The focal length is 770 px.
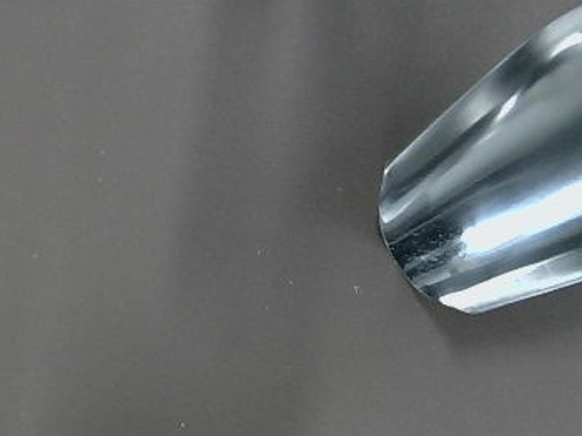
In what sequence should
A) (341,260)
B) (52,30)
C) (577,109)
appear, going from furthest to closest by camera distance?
(52,30) → (341,260) → (577,109)

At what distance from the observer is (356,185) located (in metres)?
0.329

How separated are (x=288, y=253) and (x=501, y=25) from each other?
0.436ft

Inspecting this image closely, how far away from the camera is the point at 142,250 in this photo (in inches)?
12.97

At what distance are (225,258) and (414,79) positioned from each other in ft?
0.366

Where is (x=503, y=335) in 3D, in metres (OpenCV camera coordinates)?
(0.087, 0.048, 0.317)

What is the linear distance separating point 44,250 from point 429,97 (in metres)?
0.179

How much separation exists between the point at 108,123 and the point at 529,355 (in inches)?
8.02

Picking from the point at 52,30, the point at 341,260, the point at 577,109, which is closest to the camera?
the point at 577,109

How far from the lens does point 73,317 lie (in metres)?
0.327

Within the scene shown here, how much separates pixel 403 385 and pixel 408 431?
0.74 inches

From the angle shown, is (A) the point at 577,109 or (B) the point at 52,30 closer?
(A) the point at 577,109

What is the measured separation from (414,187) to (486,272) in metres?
0.044

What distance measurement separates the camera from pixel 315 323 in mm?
321

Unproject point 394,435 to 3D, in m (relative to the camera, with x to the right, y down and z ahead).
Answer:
(0.042, 0.089, 0.313)

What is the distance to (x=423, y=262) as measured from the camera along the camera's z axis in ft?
1.033

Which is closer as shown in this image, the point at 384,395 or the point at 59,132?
the point at 384,395

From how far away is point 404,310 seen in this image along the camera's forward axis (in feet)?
1.050

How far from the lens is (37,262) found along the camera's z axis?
1.086ft

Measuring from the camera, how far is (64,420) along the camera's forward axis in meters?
0.320

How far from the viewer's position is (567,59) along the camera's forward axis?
301mm

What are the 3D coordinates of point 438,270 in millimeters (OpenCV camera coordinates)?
(59, 21, 313)
